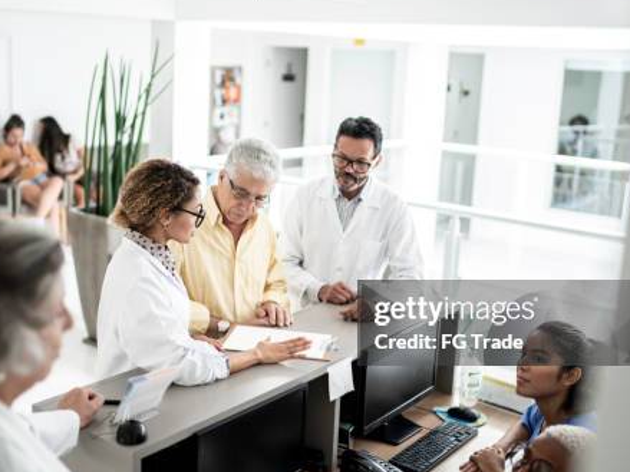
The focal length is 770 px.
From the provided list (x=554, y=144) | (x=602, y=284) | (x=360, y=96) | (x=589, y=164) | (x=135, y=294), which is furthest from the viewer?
(x=360, y=96)

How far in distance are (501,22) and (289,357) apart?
2543 millimetres

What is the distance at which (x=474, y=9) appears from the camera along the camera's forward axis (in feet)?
13.4

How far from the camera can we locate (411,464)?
237 centimetres

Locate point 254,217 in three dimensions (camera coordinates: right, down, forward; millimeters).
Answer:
(-210, -65, 2682)

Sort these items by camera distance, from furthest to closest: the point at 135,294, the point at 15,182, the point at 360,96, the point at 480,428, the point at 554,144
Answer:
the point at 360,96 > the point at 554,144 > the point at 15,182 > the point at 480,428 > the point at 135,294

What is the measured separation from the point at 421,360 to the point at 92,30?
7133 mm

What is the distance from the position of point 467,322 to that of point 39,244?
6.87ft

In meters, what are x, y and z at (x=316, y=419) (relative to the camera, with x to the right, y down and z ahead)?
(0.00, 0.55, 2.31)

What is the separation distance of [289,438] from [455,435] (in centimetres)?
71

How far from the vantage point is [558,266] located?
828 cm

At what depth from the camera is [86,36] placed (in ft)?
28.2

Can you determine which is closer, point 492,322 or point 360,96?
point 492,322

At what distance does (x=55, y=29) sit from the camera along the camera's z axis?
8.23m

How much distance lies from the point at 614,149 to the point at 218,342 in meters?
8.54

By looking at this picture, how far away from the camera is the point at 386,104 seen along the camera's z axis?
11.0 metres

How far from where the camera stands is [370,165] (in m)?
3.04

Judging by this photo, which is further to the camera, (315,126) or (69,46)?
(315,126)

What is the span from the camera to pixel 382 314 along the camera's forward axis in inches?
101

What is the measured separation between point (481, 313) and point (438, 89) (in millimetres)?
5507

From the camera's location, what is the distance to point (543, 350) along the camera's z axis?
2108 mm

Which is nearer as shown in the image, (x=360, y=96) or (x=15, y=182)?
(x=15, y=182)

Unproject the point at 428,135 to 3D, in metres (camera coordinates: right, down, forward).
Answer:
(1.18, -1.04, 8.09)
